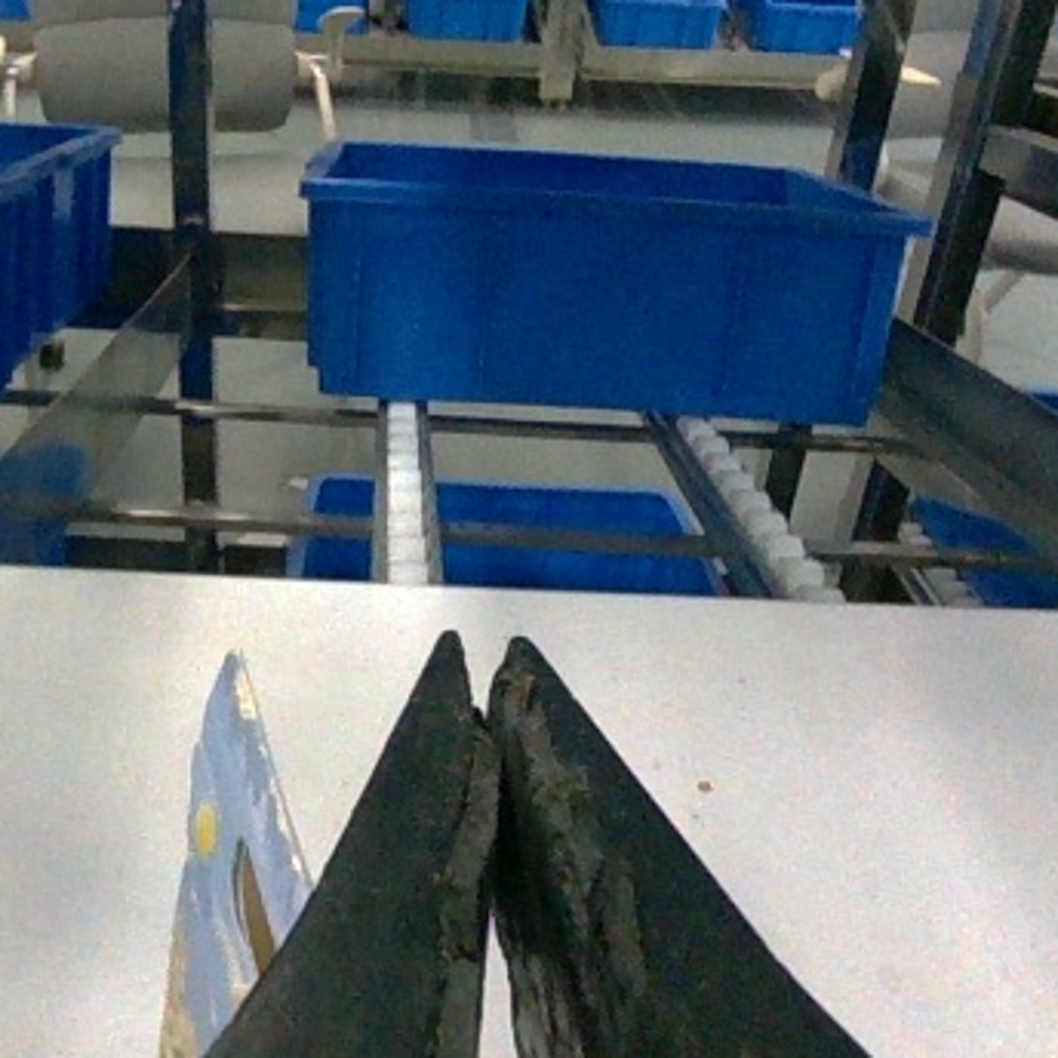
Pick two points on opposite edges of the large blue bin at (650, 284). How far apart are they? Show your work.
Physical size ≈ 44.1 cm
Opposite edges: (310, 266), (894, 297)
Apparent size = √((894 - 310)² + (297 - 266)²) = 585 px
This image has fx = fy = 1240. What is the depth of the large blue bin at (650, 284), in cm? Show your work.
Distance from the camera = focal length × physical size / apparent size = 1240 × 44.1 / 585 = 93.5 cm
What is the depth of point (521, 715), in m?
0.086
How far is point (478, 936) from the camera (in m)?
0.076
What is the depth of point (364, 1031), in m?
0.061
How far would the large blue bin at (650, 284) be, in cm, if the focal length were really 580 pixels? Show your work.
Distance from the camera = focal length × physical size / apparent size = 580 × 44.1 / 585 = 43.7 cm
